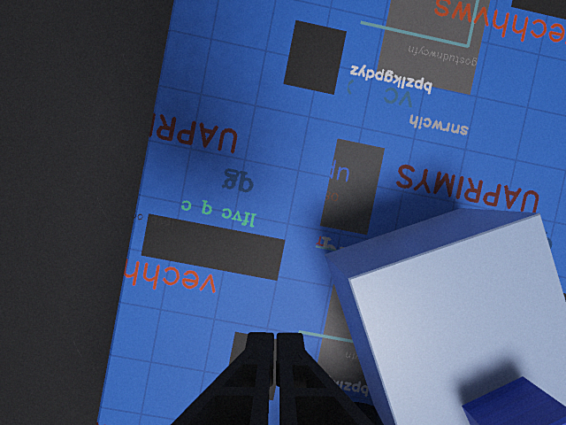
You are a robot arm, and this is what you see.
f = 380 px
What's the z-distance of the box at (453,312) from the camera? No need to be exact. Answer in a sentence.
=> The distance from the camera to the box at (453,312) is 185 millimetres.
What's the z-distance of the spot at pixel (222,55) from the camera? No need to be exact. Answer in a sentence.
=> The distance from the camera to the spot at pixel (222,55) is 250 millimetres.
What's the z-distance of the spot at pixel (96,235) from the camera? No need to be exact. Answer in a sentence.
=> The distance from the camera to the spot at pixel (96,235) is 1018 millimetres.
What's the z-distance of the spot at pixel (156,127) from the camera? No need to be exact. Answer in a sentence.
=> The distance from the camera to the spot at pixel (156,127) is 250 millimetres.
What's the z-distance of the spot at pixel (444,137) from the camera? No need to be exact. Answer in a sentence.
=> The distance from the camera to the spot at pixel (444,137) is 259 millimetres.
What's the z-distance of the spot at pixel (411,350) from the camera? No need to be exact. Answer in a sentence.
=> The distance from the camera to the spot at pixel (411,350) is 185 millimetres.
